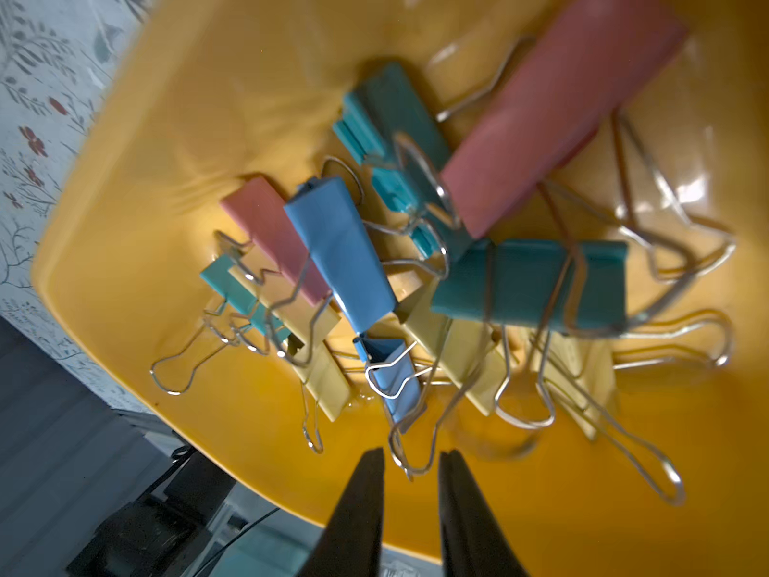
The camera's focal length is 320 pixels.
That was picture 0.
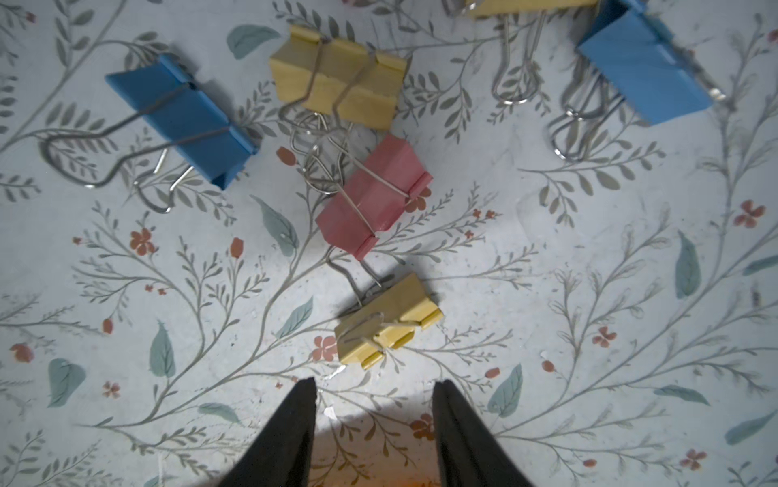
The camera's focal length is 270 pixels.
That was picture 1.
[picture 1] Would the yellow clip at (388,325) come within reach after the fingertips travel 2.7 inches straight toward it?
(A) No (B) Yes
B

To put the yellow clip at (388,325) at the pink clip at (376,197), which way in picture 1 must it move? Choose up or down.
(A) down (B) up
B

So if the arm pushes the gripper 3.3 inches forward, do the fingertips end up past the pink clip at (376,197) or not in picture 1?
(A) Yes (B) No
A

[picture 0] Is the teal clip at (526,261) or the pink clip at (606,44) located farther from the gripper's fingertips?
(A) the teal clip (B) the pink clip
B

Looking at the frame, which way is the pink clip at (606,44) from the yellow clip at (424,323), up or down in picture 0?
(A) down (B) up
B

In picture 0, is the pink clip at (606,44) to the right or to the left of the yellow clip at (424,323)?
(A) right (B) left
A

